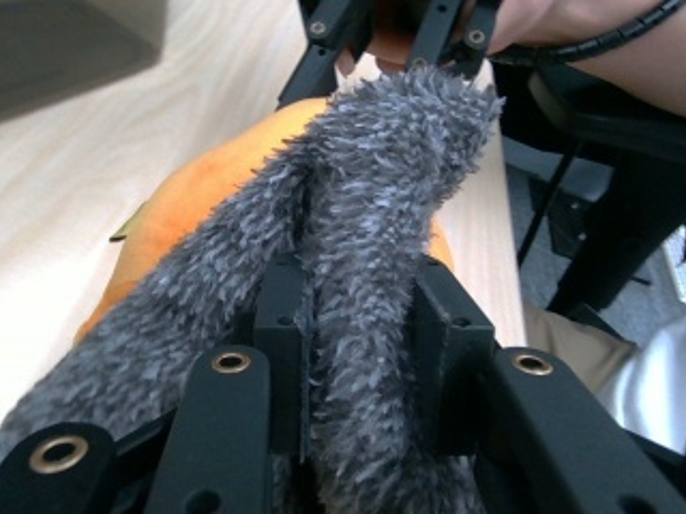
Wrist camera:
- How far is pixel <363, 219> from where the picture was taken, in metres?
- 0.093 m
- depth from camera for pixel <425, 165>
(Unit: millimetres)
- 98 mm
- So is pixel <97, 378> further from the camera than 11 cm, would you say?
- no
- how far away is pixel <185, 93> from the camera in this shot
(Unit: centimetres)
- 31.9 cm
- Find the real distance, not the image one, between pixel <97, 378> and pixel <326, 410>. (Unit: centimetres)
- 4.1 cm
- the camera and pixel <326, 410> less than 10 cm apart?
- yes
